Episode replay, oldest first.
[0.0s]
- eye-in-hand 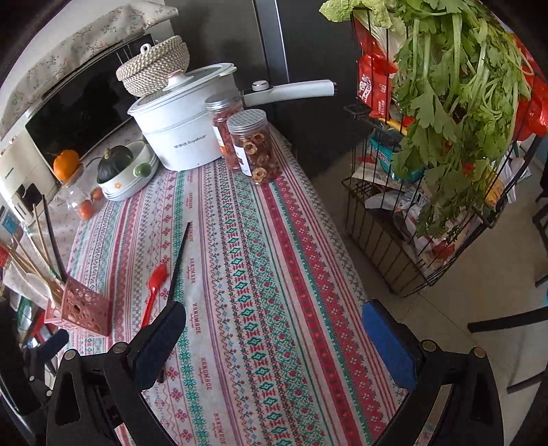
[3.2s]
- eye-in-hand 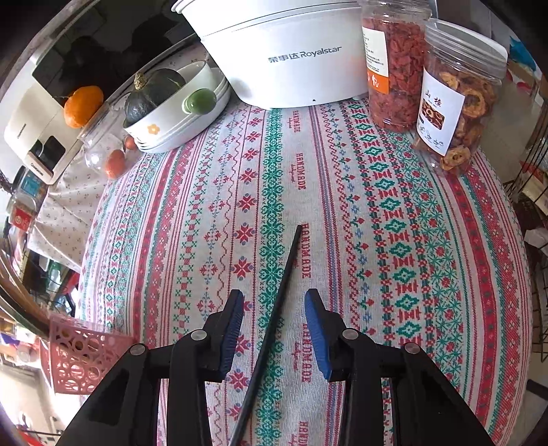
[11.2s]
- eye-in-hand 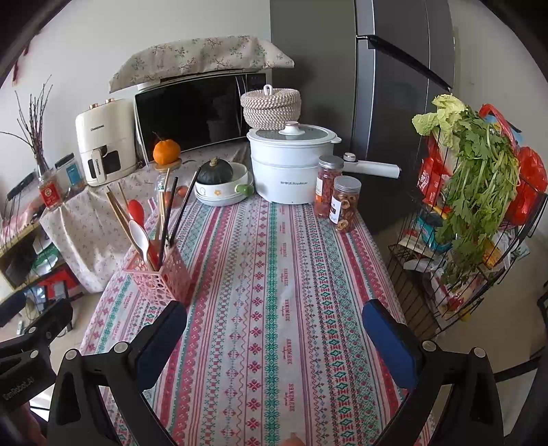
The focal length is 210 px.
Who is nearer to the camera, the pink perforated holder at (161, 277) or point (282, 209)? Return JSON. {"result": "pink perforated holder at (161, 277)"}
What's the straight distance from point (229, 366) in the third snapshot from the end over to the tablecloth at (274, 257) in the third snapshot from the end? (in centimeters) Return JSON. {"result_cm": 14.4}
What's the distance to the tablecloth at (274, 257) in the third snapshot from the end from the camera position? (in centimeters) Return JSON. {"result_cm": 26.7}
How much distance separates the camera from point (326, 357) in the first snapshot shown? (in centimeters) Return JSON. {"result_cm": 18.8}
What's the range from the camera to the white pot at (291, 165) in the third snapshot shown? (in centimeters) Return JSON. {"result_cm": 45.4}
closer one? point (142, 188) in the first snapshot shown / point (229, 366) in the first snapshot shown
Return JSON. {"result": "point (229, 366) in the first snapshot shown"}
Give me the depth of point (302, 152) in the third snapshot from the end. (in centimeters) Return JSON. {"result_cm": 61.4}
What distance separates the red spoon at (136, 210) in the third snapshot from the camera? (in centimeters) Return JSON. {"result_cm": 28.2}
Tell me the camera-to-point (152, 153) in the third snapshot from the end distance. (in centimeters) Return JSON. {"result_cm": 38.9}
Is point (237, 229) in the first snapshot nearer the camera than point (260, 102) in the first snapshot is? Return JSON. {"result": true}
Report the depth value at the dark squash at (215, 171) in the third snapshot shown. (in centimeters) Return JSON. {"result_cm": 50.8}
